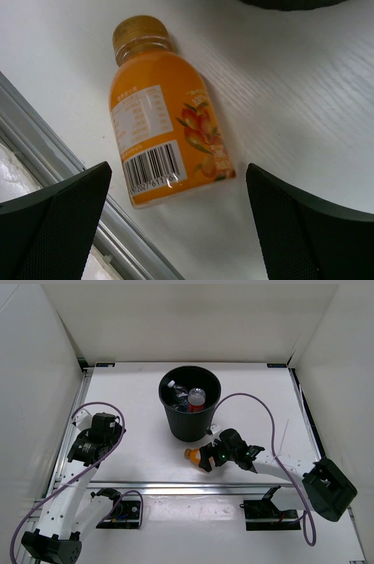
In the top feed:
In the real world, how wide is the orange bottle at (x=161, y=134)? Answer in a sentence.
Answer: A grasp on the orange bottle at (x=161, y=134) requires a jaw opening of about 2.4 in.
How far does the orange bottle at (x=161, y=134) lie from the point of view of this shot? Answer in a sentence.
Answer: The photo places the orange bottle at (x=161, y=134) at a depth of 4.5 in.
